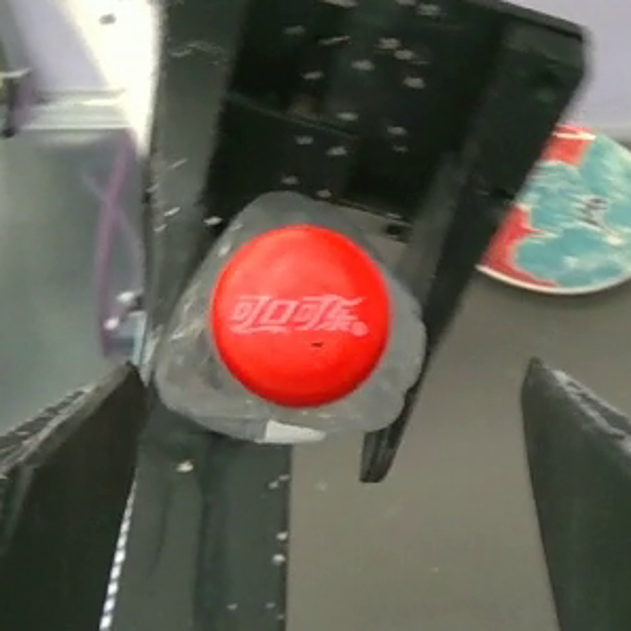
- 0.018 m of clearance, enough for the red cap at [299, 320]? True or false?
- False.
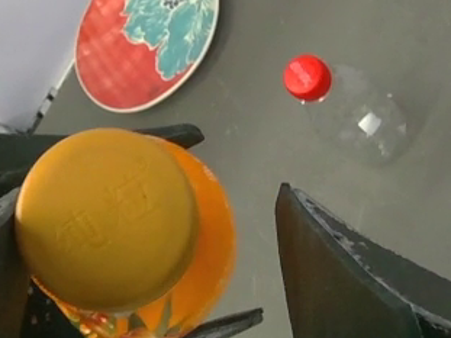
- 0.014 m of clearance, enough for the cap at [306, 76]? True or false?
- False.
